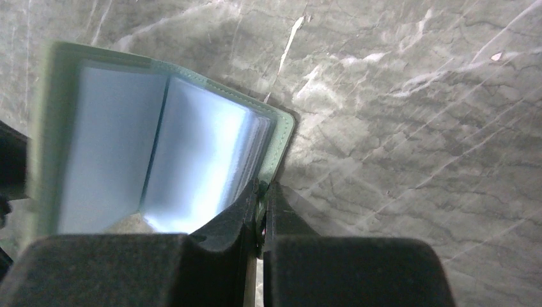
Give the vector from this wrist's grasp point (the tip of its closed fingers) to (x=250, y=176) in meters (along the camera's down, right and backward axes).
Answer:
(-0.006, -0.008, -0.003)

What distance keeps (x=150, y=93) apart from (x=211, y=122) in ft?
0.120

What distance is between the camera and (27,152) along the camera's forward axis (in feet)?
0.439

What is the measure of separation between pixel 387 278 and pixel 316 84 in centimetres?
11.7

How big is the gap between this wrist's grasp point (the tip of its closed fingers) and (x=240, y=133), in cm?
3.2

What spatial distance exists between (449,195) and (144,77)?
0.156 m

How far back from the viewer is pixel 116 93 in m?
0.131

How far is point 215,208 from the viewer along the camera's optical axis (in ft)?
0.536

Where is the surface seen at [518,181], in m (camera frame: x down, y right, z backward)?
(0.012, 0.097, -0.110)

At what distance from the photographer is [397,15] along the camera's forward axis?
119 millimetres

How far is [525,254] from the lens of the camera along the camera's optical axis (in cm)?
11.2

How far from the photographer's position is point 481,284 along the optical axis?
119 millimetres

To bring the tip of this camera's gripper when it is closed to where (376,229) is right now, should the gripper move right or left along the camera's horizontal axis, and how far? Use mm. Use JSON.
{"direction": "right", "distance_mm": 55}

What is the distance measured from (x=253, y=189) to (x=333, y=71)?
68 millimetres

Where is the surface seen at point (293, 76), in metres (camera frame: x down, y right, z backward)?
(-0.039, 0.009, -0.141)

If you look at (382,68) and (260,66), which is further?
(260,66)

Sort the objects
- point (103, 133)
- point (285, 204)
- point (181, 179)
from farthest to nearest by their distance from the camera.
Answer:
point (181, 179) → point (103, 133) → point (285, 204)

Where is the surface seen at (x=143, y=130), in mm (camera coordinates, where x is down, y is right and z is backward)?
(-12, -74, -155)

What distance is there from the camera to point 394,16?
120 millimetres

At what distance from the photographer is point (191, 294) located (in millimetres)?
36

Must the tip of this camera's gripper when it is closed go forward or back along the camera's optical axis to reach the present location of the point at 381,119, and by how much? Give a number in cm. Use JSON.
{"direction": "back", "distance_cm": 2.2}

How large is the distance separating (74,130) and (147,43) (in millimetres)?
83

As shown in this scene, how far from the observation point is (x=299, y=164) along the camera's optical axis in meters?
0.146

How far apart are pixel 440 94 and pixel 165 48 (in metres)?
0.154

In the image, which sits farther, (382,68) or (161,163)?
(161,163)

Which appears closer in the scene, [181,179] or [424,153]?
[424,153]

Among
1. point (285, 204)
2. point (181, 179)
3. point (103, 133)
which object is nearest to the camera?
point (285, 204)
